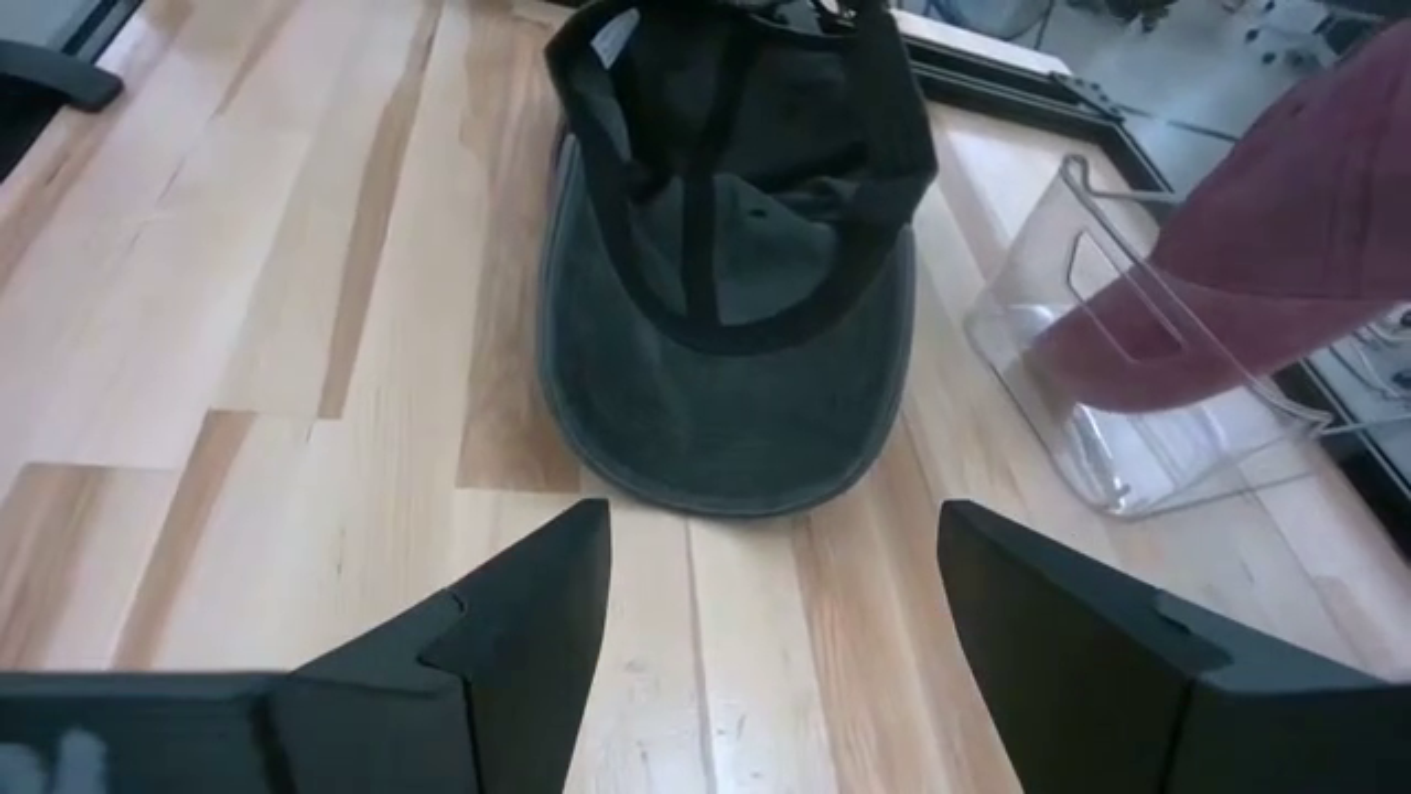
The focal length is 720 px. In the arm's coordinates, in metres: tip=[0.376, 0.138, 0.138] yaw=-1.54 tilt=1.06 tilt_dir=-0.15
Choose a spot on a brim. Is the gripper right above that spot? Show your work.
Brim: at (737, 437)
Spot straight below the gripper: (590, 749)
Error right in the image ≈ 0.047 m
Error up in the image ≈ 0.121 m
Image right, in the arm's axes = (cos(yaw), sin(yaw)) = (cos(-1.54), sin(-1.54)) = (0.031, -1.000)
Image up, in the arm's axes = (-sin(yaw), cos(yaw)) = (1.000, 0.031)
Move = error right × image right + error up × image up = 0.047 × (0.031, -1.000) + 0.121 × (1.000, 0.031) = (0.122, -0.043) m
Goal = tip + move = (0.376, 0.138) + (0.122, -0.043) = (0.498, 0.095) m
Distance to move = √(0.122² + (-0.043)²) = 0.129 m
Lined up (within 0.02 m)? 0.129 ≥ 0.02, so no
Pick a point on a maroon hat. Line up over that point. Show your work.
Maroon hat: at (1282, 254)
Spot straight below the gripper: (590, 749)
Error right in the image ≈ 0.229 m
Error up in the image ≈ 0.164 m
Image right, in the arm's axes = (cos(yaw), sin(yaw)) = (cos(-1.54), sin(-1.54)) = (0.031, -1.000)
Image up, in the arm's axes = (-sin(yaw), cos(yaw)) = (1.000, 0.031)
Move = error right × image right + error up × image up = 0.229 × (0.031, -1.000) + 0.164 × (1.000, 0.031) = (0.171, -0.224) m
Goal = tip + move = (0.376, 0.138) + (0.171, -0.224) = (0.547, -0.086) m
Distance to move = √(0.171² + (-0.224)²) = 0.282 m
Lined up to begin with (within 0.02 m)? 0.282 ≥ 0.02, so no
